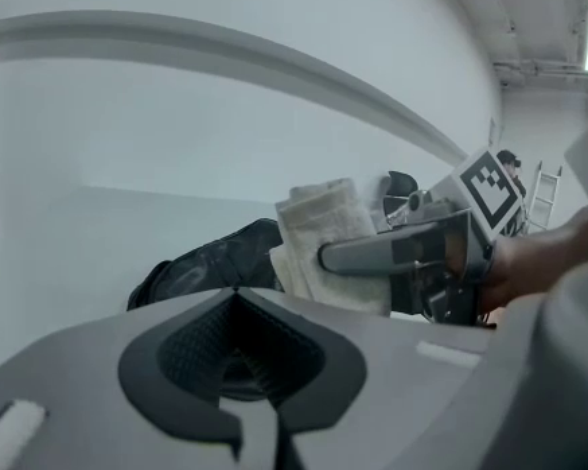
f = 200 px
nearer of the backpack at pixel (x=207, y=260) and the surface at (x=237, y=214) = the backpack at pixel (x=207, y=260)
nearer of the surface at (x=357, y=252) and the surface at (x=119, y=96) = the surface at (x=357, y=252)
nearer of the surface at (x=295, y=117) and the surface at (x=351, y=142) = the surface at (x=295, y=117)
camera range to the surface at (x=241, y=197) = 99.7 cm
camera depth of the surface at (x=279, y=90) = 83.9 cm
measured distance the surface at (x=351, y=142) to the backpack at pixel (x=207, y=260) = 117.0 cm
